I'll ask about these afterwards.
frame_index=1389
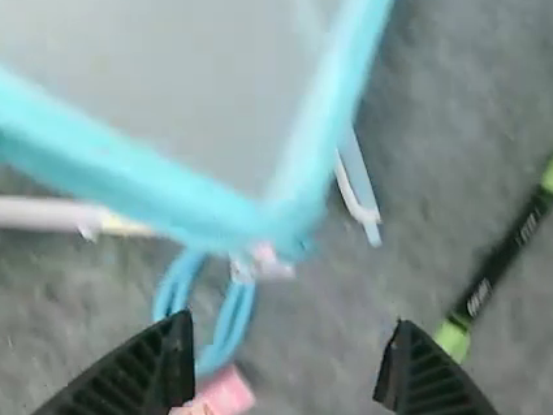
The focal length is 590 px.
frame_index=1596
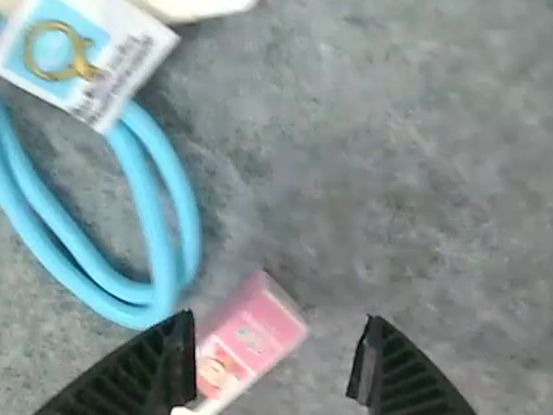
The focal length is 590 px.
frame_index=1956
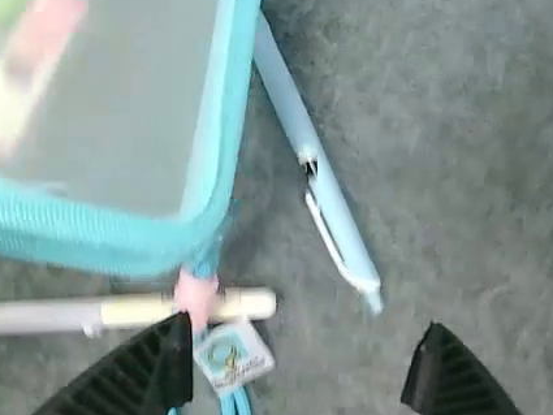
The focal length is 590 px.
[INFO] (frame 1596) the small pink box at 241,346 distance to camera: 0.141 meters
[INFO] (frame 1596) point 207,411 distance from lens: 0.145 meters
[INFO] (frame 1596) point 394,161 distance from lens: 0.150 meters
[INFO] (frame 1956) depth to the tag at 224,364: 0.249 meters
